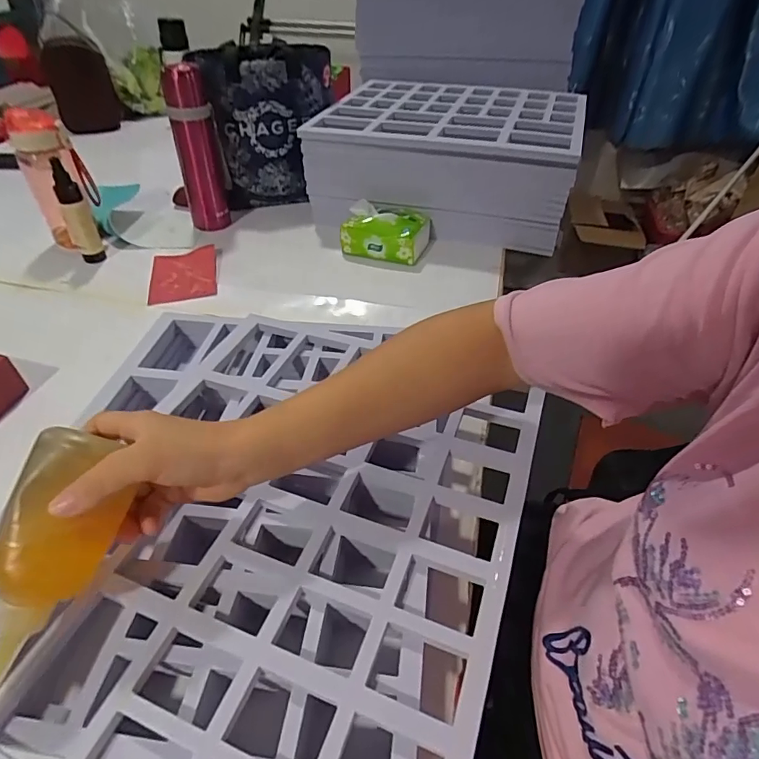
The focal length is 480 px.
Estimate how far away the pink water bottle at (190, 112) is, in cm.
76.5
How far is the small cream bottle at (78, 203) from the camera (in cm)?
72.6
